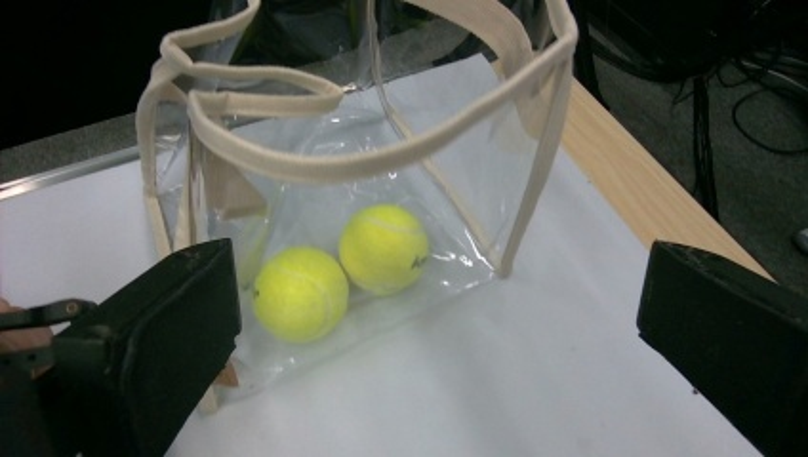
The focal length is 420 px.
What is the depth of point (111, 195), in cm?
37.3
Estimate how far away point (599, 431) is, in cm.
28.4
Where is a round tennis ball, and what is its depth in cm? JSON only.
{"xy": [302, 280], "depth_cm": 26.7}
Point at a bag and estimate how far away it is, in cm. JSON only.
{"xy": [403, 119], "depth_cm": 42.5}
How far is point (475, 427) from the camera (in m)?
0.28
